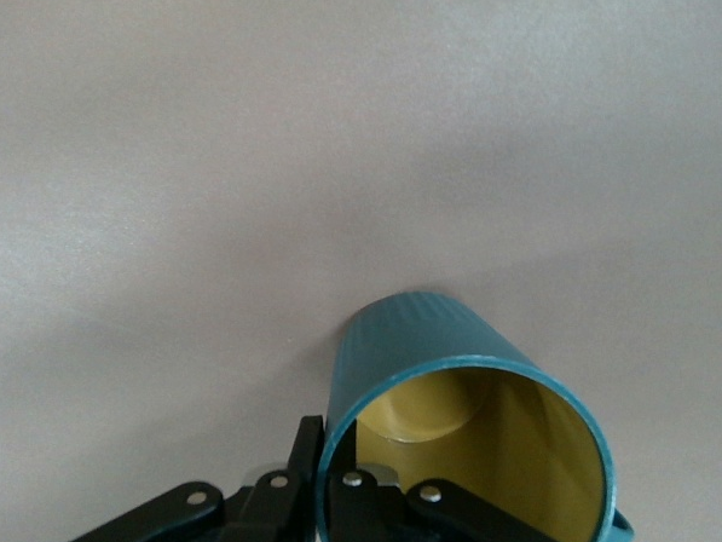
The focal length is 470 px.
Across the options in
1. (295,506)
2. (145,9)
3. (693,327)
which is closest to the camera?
(295,506)

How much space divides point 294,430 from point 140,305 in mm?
95

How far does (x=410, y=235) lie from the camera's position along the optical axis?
213 millimetres

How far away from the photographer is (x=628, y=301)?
217 millimetres

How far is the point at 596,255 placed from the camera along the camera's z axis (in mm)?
214

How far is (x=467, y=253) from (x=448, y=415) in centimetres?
7.6

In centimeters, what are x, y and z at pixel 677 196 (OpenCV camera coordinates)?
(14.2, -3.3, 20.8)

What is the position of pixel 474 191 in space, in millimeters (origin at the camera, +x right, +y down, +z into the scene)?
(51, -35, 209)

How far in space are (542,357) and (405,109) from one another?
0.131 m

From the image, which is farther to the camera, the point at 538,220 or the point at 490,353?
the point at 538,220

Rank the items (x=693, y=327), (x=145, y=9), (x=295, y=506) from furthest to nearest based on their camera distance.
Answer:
(x=693, y=327) → (x=145, y=9) → (x=295, y=506)

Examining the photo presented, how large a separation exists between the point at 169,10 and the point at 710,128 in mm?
239

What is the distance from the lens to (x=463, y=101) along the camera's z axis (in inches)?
7.97

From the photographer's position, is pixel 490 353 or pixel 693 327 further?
pixel 693 327

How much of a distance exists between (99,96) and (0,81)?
44mm

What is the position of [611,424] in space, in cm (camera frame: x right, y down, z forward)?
(12.3, 7.5, 22.9)

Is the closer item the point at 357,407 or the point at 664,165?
the point at 357,407

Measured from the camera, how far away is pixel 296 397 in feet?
0.747

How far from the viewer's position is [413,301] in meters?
0.198

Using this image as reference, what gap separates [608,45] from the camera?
19.8 cm

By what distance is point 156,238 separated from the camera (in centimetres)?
21.4

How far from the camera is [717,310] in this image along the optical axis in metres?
0.218

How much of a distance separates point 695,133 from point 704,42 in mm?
37
